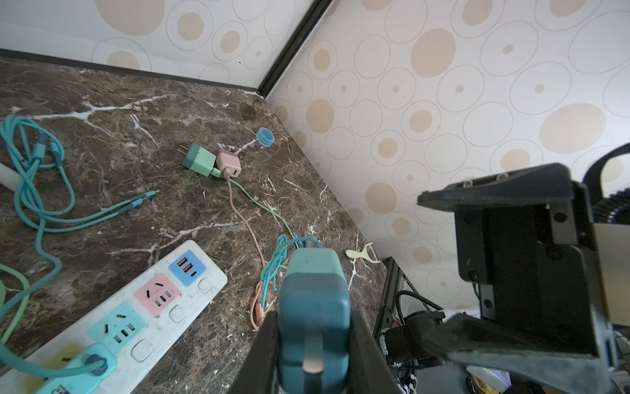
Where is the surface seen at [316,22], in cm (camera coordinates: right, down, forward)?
(1.3, -49.5, 66.8)

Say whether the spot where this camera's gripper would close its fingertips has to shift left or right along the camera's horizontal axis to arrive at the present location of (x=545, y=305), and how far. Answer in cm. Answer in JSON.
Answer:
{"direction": "right", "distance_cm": 13.8}

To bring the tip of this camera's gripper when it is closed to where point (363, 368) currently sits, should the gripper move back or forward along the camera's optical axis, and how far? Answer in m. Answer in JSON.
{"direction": "back", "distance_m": 0.029}

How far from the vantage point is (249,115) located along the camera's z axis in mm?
632

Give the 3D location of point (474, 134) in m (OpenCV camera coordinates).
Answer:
(0.435, -0.155, 0.586)

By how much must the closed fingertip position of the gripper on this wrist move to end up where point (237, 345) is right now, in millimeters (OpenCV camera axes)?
(-102, 141, 212)

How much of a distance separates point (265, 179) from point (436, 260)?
601mm

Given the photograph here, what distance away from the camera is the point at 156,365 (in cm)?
24.1

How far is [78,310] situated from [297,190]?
1.443 ft

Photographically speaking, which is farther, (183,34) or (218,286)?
(183,34)

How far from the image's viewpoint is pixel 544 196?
0.389 feet

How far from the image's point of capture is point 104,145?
32.3 centimetres

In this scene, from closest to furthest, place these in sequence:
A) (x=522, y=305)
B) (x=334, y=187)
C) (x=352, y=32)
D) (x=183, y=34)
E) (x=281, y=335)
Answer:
(x=281, y=335) → (x=522, y=305) → (x=183, y=34) → (x=352, y=32) → (x=334, y=187)

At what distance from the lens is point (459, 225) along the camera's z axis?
0.574 feet

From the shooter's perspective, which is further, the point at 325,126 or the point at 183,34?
the point at 325,126

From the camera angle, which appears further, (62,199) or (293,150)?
(293,150)

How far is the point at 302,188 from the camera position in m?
0.620

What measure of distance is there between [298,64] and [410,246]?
0.686 metres

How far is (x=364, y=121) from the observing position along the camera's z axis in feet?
2.295

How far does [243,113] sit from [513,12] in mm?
676

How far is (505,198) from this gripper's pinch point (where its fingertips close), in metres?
0.119

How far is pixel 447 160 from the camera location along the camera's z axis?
0.630 meters

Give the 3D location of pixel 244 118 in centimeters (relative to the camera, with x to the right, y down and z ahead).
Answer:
(-18.4, -20.1, 60.5)

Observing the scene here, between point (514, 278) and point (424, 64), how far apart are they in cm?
61.1

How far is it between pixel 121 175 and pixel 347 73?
622mm

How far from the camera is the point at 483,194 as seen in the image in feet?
0.394

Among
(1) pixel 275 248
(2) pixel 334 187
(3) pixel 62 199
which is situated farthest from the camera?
(2) pixel 334 187
